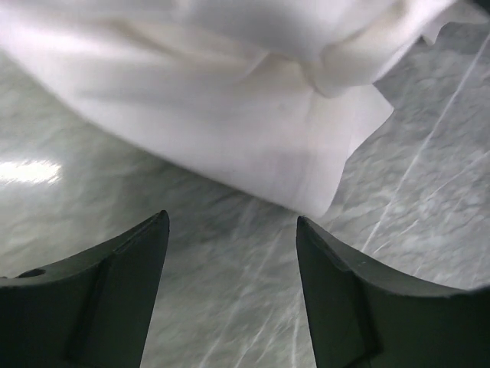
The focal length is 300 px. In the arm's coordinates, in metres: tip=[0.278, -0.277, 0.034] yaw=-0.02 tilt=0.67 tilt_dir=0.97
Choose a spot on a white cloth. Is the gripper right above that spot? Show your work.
White cloth: pixel (253, 93)
Spot straight below the gripper: (218, 205)
Error right in the image ≈ 0.019 m
Error up in the image ≈ 0.060 m
Image right, in the arm's axes = (cos(yaw), sin(yaw)) = (cos(-0.02), sin(-0.02)) = (1.000, -0.020)
Image up, in the arm's axes = (-sin(yaw), cos(yaw)) = (0.020, 1.000)
Move = error right × image right + error up × image up = 0.019 × (1.000, -0.020) + 0.060 × (0.020, 1.000) = (0.020, 0.060) m
New position = tip + move = (0.278, -0.277) + (0.020, 0.060) = (0.298, -0.217) m
Length of the move = √(0.020² + 0.060²) = 0.063 m
Lined up (within 0.02 m)? 0.063 ≥ 0.02, so no
